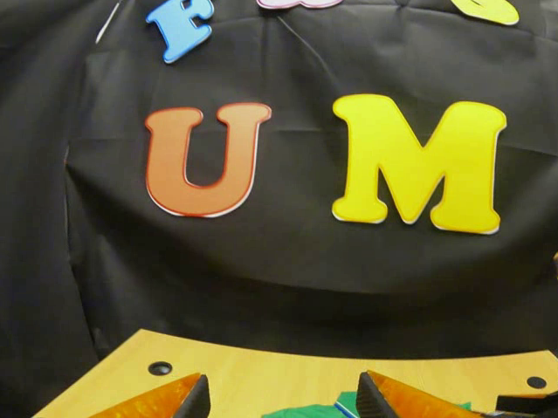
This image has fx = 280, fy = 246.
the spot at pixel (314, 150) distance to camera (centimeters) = 53.2
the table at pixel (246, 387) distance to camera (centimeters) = 42.3
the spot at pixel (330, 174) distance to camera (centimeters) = 53.0
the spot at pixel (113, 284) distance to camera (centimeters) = 62.1
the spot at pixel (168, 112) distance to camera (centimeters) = 56.4
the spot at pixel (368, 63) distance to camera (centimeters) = 47.4
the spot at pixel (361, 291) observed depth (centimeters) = 53.2
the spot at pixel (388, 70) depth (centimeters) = 46.4
